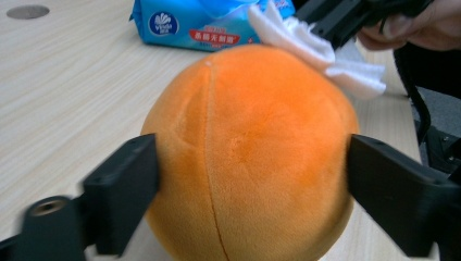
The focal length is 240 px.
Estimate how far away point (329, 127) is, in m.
0.091
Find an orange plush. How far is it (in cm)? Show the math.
Location: (251, 120)
Endpoints: (158, 152), (345, 152)
Span in the image = 345 - 158 = 187 px
Physical span ≈ 7.2 cm
Depth = focal length × physical span / span in the image = 240 × 7.2 / 187 = 9.2 cm
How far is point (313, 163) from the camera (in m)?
0.086
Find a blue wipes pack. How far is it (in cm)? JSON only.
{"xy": [199, 24], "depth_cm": 27.6}
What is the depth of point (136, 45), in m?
0.301
